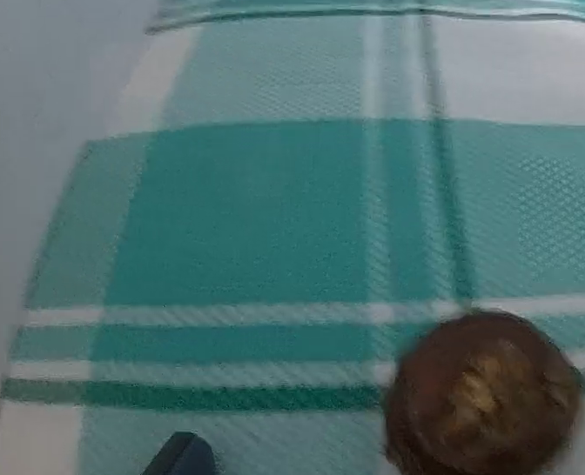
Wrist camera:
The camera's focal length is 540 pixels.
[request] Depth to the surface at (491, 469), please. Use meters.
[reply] 0.091
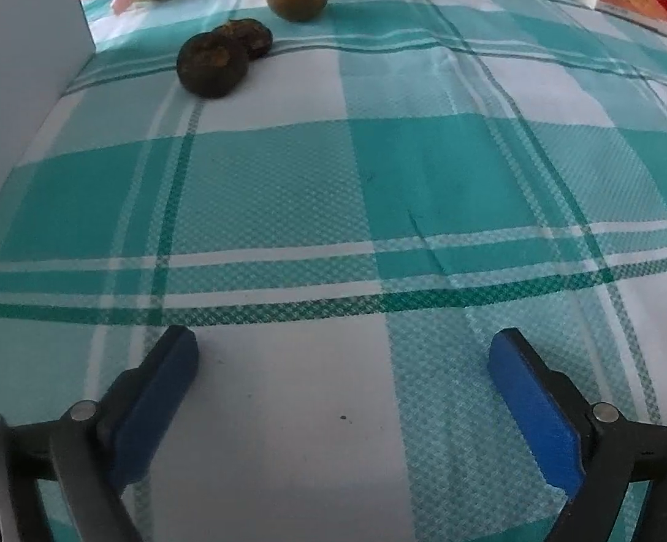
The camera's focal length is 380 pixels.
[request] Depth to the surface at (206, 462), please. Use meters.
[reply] 0.097
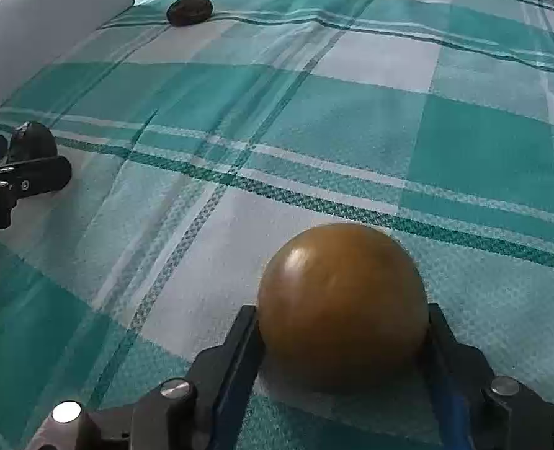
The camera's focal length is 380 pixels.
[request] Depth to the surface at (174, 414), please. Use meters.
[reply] 0.070
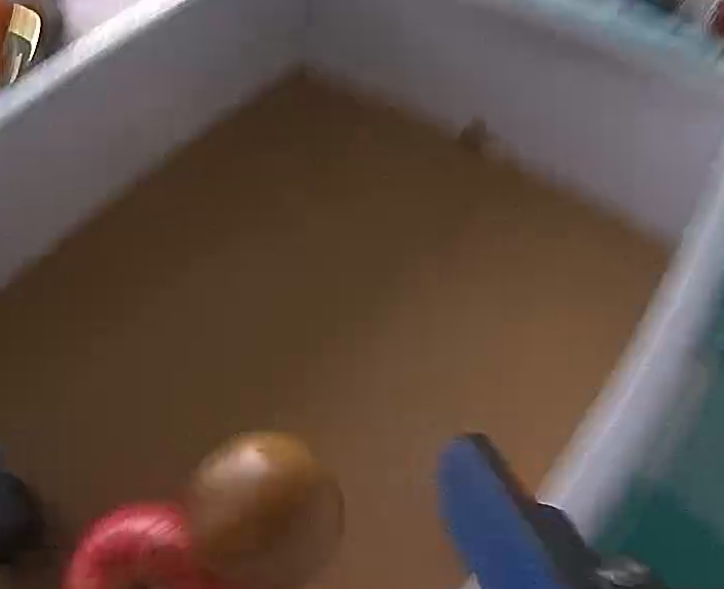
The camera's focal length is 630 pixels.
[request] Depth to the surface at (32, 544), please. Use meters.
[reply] 0.227
